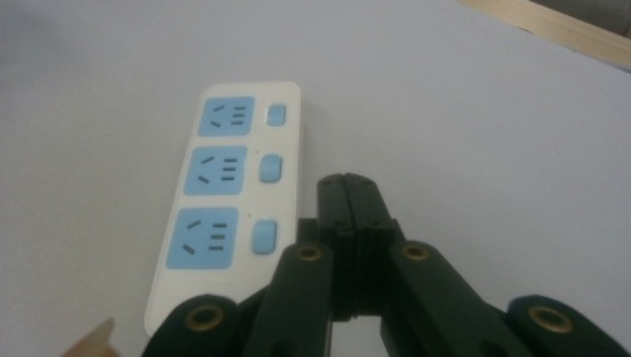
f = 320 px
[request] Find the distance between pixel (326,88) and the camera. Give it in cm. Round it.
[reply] 27 cm.
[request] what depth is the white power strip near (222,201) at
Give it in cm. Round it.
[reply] 18 cm.
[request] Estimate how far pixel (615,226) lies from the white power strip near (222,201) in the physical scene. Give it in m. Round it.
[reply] 0.26 m.
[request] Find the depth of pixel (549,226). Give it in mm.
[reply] 215 mm.
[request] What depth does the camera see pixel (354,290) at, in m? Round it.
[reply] 0.08 m.
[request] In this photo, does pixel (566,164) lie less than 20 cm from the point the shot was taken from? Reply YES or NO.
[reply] NO.
